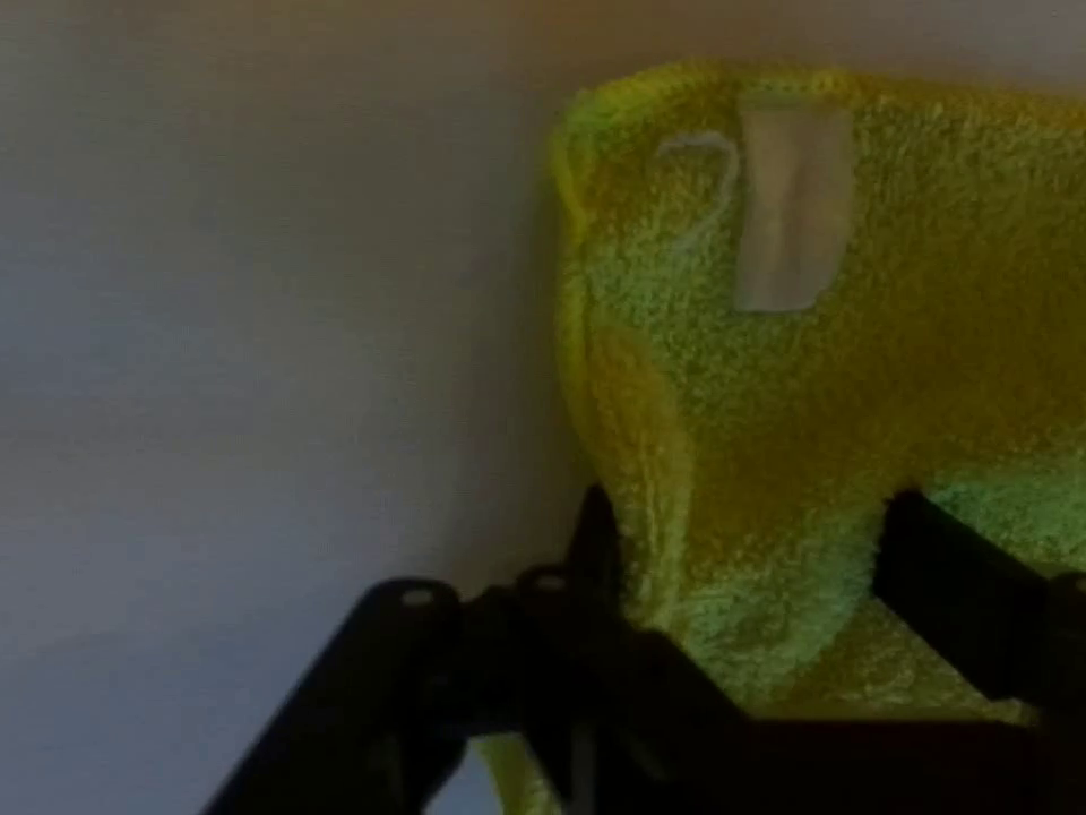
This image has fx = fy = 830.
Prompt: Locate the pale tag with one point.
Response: (795, 204)

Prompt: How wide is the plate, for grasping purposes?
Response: I can't spot any plate.

